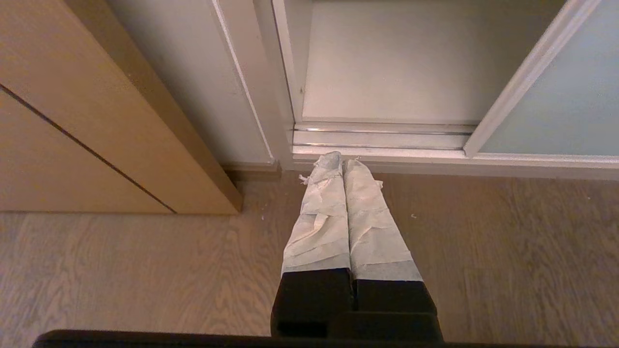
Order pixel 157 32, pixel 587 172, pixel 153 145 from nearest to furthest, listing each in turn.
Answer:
pixel 157 32 → pixel 153 145 → pixel 587 172

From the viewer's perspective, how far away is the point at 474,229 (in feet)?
2.363

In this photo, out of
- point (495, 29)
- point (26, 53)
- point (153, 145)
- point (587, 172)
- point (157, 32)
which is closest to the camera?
point (26, 53)

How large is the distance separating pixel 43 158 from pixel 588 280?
1.072 m

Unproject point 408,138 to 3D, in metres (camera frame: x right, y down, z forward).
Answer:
(0.234, -0.095, 0.751)

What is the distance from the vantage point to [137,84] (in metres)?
0.354

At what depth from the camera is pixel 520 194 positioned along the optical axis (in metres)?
0.752

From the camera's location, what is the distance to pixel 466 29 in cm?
88.4

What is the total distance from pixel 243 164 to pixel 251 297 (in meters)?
0.303

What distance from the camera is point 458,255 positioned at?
695 millimetres

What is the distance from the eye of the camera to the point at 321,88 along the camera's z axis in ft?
2.686

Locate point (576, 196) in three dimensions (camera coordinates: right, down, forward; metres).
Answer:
(0.633, 0.042, 0.745)

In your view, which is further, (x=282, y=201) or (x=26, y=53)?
(x=282, y=201)

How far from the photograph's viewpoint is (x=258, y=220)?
2.498ft

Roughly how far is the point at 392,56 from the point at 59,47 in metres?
0.751

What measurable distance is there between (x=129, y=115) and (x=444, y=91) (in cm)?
70.9

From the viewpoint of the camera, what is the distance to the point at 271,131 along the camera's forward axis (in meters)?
0.649

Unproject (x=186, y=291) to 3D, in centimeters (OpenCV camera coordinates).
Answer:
(-27.5, 25.0, 70.0)

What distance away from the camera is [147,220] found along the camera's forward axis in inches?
30.62

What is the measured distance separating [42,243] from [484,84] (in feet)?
3.846

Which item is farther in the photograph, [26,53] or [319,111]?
[319,111]

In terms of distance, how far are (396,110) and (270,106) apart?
1.166ft

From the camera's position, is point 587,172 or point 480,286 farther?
point 587,172
